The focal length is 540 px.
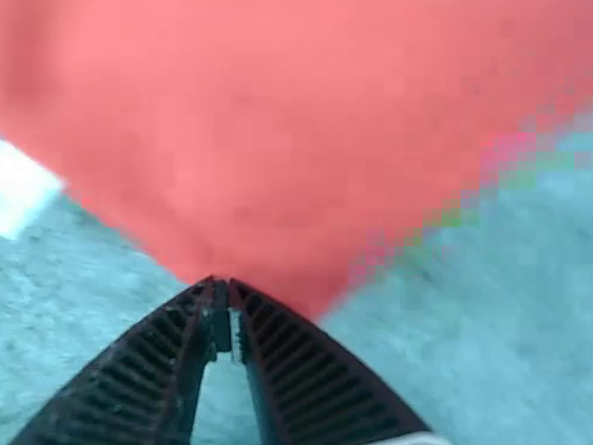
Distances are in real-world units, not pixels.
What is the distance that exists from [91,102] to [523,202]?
0.12 meters

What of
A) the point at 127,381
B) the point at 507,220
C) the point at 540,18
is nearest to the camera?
the point at 127,381

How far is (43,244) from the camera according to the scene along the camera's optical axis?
0.16 meters

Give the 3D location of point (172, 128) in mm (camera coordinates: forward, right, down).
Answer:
(139, -33, -25)

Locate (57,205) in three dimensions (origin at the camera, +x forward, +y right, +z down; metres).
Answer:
(0.150, -0.068, -0.005)

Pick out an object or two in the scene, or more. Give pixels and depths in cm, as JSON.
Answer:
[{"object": "small white label", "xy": [2, 188], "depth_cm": 14.8}]

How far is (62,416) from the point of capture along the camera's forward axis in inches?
3.43

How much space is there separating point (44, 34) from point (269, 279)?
89 mm

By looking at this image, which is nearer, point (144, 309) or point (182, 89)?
point (182, 89)

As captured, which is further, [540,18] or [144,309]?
[144,309]

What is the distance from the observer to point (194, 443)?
19.5 centimetres

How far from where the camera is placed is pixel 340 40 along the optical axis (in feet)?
0.42

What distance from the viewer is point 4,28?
129 mm

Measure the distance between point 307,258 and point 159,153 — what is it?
51 mm

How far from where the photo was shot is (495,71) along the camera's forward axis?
12.8cm

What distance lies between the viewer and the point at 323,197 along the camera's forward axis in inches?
5.76

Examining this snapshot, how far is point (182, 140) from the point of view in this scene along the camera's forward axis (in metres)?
0.14
